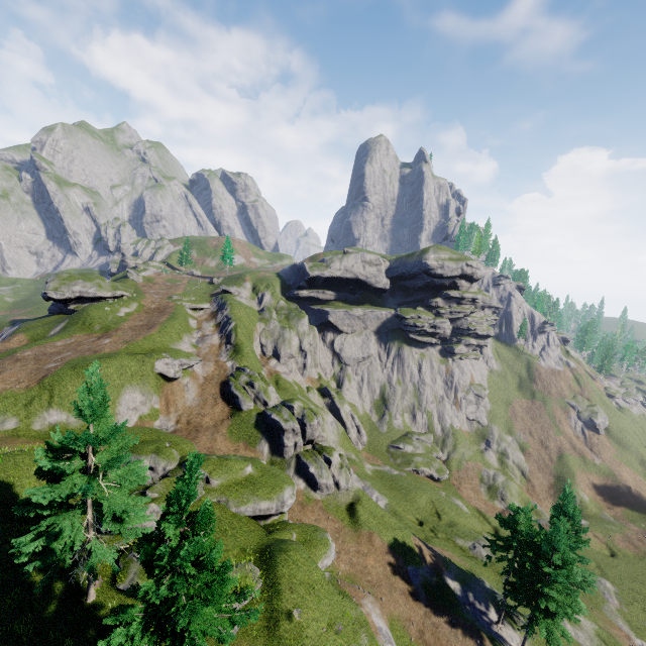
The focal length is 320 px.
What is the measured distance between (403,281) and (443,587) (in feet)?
197

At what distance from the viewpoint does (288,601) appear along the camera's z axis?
59.5ft

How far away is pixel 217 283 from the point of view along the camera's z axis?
78.6 m

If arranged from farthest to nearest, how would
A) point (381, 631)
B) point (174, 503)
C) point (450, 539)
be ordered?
point (450, 539)
point (381, 631)
point (174, 503)

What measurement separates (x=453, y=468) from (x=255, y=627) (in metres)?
55.9

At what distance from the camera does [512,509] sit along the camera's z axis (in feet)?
95.9

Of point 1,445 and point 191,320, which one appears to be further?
point 191,320

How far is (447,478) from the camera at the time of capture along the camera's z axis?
6131 centimetres

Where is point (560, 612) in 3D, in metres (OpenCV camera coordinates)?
(18.57, 22.59, 25.23)

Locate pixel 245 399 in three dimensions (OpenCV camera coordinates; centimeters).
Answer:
(-1027, 1014, 4297)

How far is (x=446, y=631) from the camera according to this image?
91.1 ft

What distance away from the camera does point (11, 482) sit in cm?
2233

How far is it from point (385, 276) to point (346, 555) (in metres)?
58.7

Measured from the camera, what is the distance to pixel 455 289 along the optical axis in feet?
249

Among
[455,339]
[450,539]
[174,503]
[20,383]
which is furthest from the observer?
[455,339]

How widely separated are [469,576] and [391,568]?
34.5 ft

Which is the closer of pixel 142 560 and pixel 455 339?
pixel 142 560

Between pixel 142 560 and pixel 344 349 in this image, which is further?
pixel 344 349

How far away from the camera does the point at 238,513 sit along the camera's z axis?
24.9 m

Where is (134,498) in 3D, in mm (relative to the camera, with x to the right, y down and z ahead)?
(-10154, 9446, 17422)

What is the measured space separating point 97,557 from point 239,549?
848 cm

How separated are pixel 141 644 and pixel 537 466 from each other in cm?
7874

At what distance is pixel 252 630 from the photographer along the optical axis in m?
17.2
